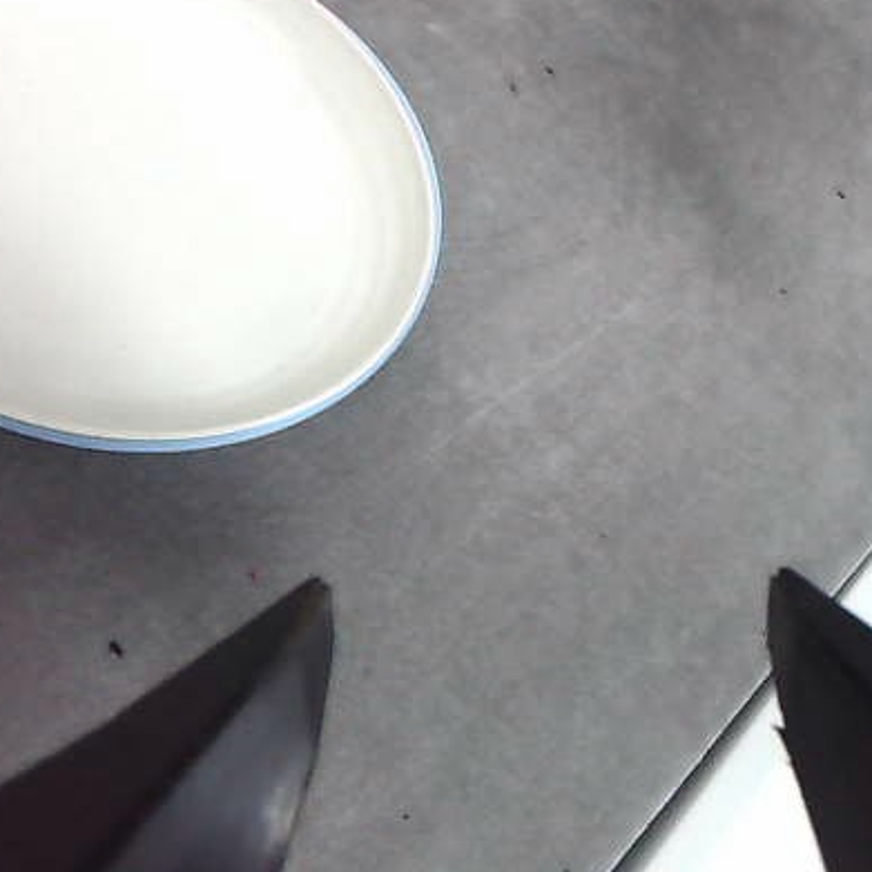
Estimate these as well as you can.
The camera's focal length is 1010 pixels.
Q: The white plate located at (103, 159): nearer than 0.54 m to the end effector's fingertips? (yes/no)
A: yes
